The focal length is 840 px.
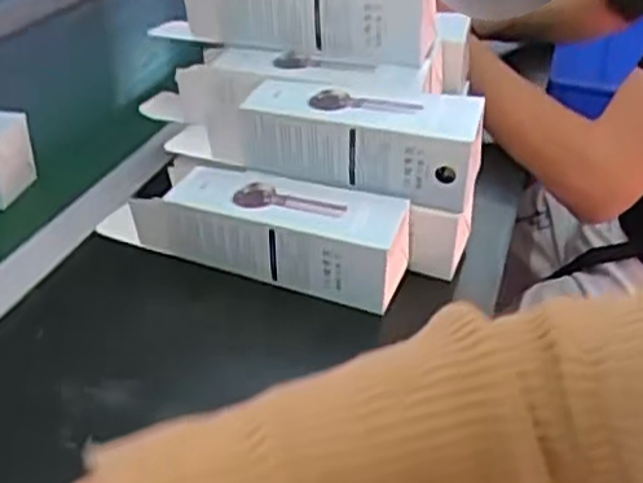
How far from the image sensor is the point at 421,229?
2.000 ft

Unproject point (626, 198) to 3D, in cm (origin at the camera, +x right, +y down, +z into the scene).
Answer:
(28.2, -4.0, 77.4)

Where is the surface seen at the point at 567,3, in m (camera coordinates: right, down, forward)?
(0.338, -0.327, 1.160)

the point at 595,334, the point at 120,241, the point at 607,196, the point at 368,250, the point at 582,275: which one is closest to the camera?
the point at 595,334

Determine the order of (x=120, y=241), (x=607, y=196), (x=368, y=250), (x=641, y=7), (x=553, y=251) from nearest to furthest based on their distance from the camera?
(x=368, y=250), (x=120, y=241), (x=607, y=196), (x=553, y=251), (x=641, y=7)

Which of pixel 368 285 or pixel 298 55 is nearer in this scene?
pixel 368 285

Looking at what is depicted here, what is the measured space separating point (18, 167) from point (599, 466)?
0.505m

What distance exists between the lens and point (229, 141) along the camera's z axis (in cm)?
60.2

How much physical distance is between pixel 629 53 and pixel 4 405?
0.967m

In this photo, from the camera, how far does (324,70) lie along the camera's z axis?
0.639m

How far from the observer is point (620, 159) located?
0.774 m

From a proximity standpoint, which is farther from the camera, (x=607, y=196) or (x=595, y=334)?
(x=607, y=196)

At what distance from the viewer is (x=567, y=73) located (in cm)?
112.5

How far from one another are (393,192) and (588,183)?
255 mm

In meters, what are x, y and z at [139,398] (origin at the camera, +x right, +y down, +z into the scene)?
(-0.106, 0.091, 0.490)

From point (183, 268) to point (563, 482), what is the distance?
0.348m

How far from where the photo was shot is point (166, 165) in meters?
0.647

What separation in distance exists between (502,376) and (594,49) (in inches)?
34.83

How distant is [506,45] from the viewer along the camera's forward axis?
1.102m

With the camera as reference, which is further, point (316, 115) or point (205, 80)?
point (205, 80)

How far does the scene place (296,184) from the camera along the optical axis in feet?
1.956

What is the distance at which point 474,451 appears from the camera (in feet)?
1.090

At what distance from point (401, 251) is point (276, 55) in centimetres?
18.8
